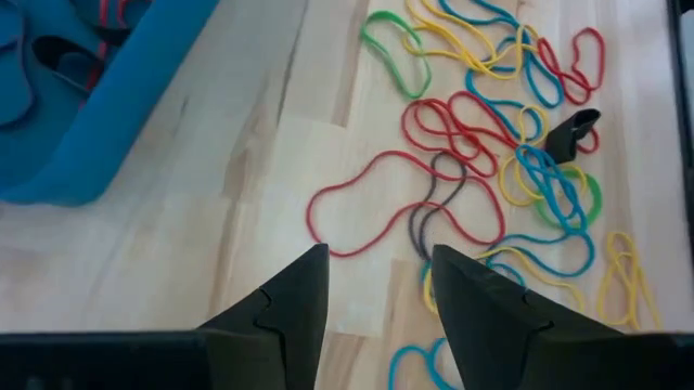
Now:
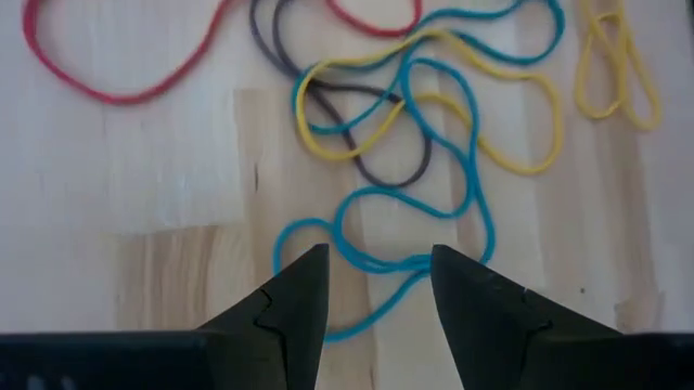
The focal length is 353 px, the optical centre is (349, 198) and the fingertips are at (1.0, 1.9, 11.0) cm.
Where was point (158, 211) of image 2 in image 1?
[337, 320]
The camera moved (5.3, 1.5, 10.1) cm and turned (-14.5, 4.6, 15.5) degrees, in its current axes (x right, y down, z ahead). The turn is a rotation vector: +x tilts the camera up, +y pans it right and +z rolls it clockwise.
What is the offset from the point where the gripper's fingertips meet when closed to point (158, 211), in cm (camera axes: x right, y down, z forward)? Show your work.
In image 1: (337, 320)
Lens distortion: small
Without the rotation = (337, 320) rotated by (14.5, -4.6, -15.5) degrees = (330, 230)
Shift in x = 330 − 158 = 172 px
Pixels from centre = 330 − 349 = -19 px
Depth = (focal length × move right − pixels from centre × move ahead) / shift = (353 × 5.3 − (-19) × 10.1) / 172 = (1870.9 − (-191.9)) / 172 = 2062.8 / 172 = 12.0 cm
Right of the camera = (x − centre x) × depth / focal length = (158 − 349) × 12.0 / 353 = -6.5 cm
Down from the camera = (y − centre y) × depth / focal length = (211 − 198) × 12.0 / 353 = 0.4 cm
From the fingertips = (right, down, depth) − fingertips = (-6.5, 0.4, 12.0) − (1.0, 1.9, 11.0) = (-7.5, -1.5, 1.0) cm
Between the fingers? no
